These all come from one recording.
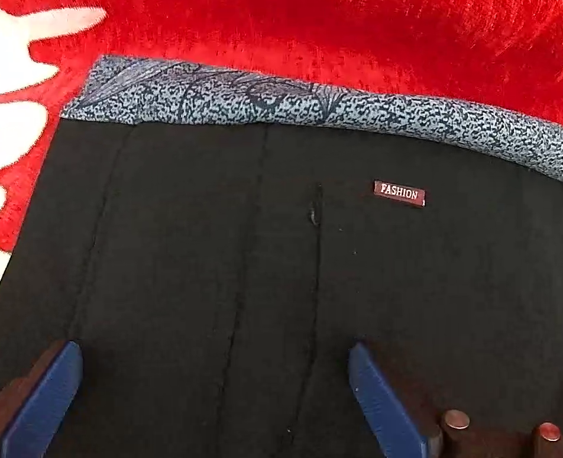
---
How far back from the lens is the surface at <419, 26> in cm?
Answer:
About 16 cm.
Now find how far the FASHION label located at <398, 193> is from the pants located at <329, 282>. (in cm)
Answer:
About 5 cm.
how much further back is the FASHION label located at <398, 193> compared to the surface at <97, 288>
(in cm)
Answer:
About 2 cm.
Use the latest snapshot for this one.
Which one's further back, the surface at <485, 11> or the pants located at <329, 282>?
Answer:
The surface at <485, 11>.
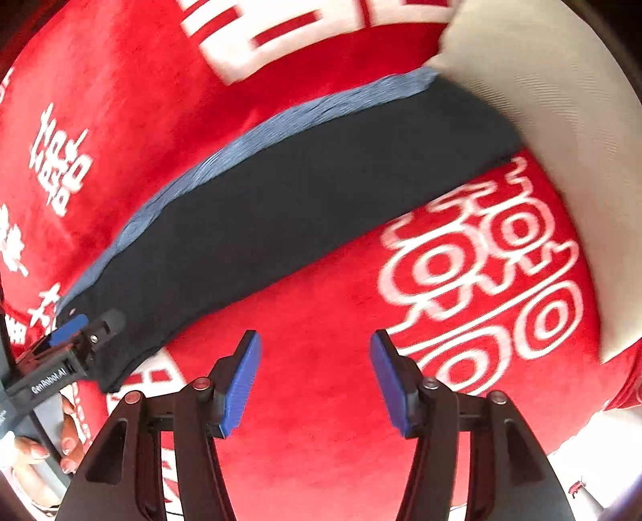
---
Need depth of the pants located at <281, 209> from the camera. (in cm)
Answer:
About 21 cm.
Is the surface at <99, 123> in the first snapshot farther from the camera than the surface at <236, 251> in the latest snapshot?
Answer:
Nope.
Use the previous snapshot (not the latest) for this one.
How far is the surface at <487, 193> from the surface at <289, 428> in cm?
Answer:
About 12 cm.
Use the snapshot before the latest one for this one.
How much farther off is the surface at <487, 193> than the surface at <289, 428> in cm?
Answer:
About 4 cm.
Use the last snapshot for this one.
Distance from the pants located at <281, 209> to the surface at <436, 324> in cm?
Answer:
About 15 cm.
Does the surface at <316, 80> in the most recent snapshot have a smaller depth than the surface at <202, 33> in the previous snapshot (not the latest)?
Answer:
Nope.
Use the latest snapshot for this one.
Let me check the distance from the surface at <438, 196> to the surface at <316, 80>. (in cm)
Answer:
About 21 cm.
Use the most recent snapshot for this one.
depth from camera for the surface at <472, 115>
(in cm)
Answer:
About 17 cm.
